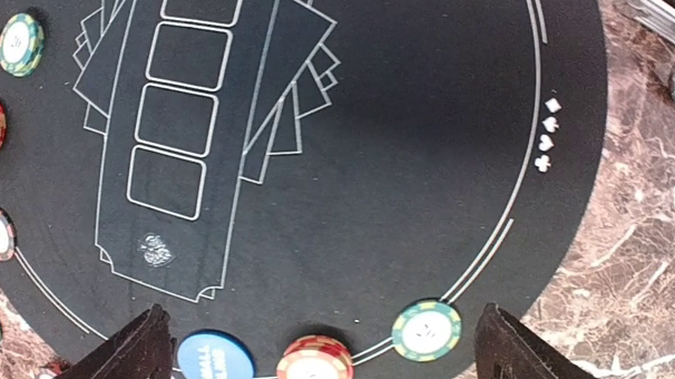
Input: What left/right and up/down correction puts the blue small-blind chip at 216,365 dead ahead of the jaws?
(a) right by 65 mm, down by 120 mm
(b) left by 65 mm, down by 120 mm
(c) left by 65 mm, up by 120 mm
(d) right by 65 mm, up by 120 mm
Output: (b) left by 65 mm, down by 120 mm
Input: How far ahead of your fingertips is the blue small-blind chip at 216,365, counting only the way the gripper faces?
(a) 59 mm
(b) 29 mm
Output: (a) 59 mm
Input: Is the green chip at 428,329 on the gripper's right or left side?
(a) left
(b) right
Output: (b) right
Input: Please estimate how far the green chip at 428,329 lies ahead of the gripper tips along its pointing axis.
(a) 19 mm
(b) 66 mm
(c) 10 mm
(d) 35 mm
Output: (b) 66 mm
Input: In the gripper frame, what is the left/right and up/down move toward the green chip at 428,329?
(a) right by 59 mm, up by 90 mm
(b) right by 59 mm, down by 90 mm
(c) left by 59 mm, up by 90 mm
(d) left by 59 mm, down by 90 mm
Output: (b) right by 59 mm, down by 90 mm
